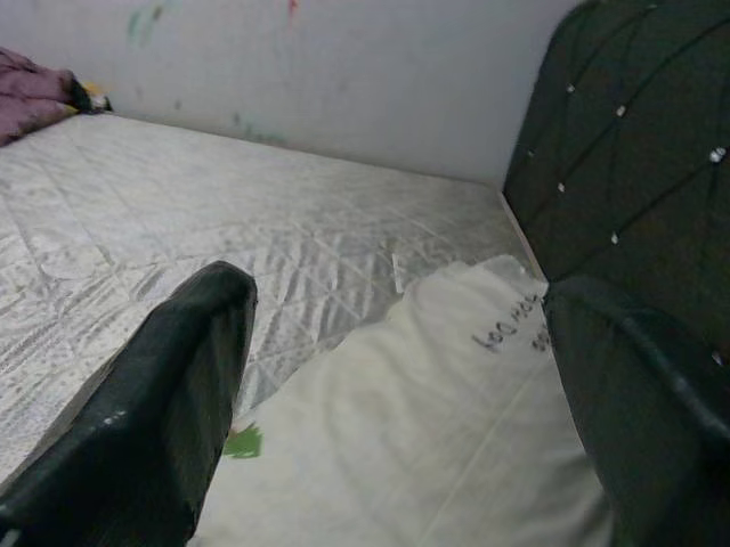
range to the point at 285,248 (cm) = 90
distance camera to the point at 288,349 (cm) = 66
depth of the point at 295,217 (cm) = 102
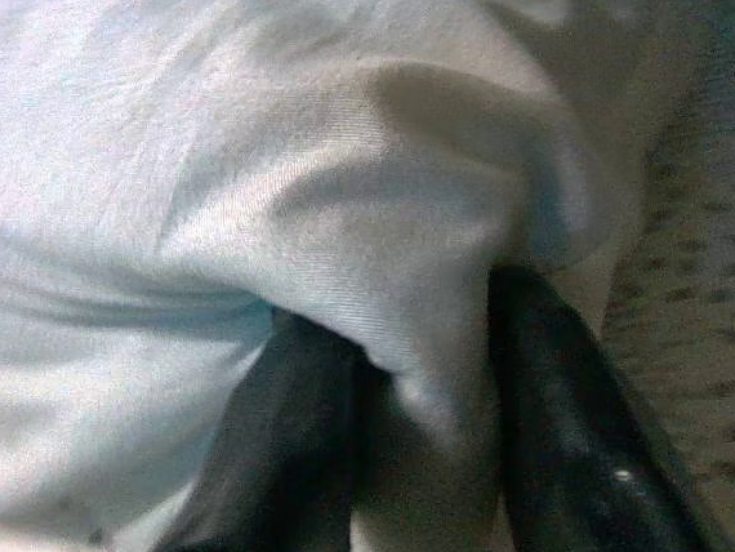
range to the point at 257,281 (cm) = 7
distance camera to the point at 295,232 (cm) = 6
depth of the point at 244,343 (cm) = 9
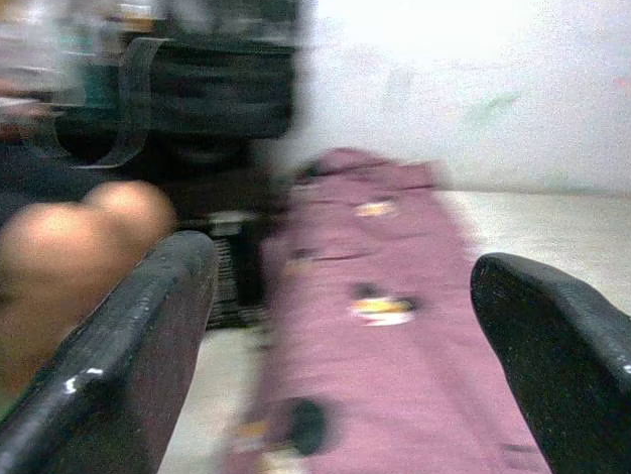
range to the point at 519,345 (cm) = 8
distance camera to the point at 352,367 (cm) = 61
depth of the point at 436,381 (cm) = 59
